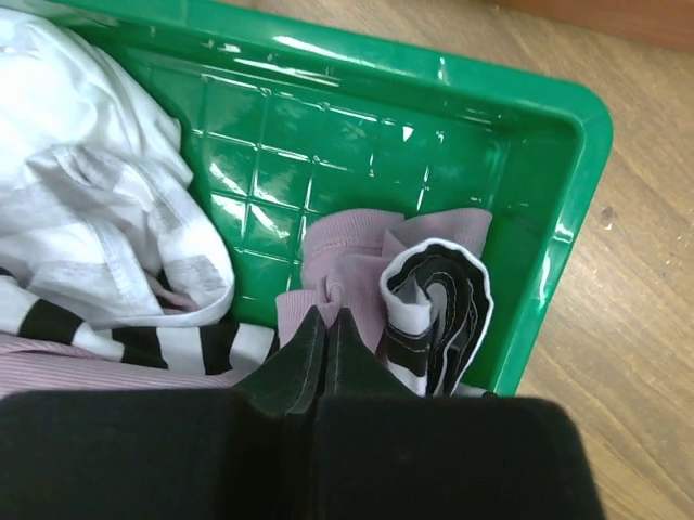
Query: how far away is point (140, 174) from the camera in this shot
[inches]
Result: approximately 7.3in
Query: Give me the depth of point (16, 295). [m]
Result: approximately 0.170m
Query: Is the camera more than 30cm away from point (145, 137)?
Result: no
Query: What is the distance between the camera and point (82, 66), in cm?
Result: approximately 17.5cm
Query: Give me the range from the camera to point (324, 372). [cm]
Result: approximately 9.1cm
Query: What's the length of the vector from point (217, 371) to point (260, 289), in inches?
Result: approximately 1.9in
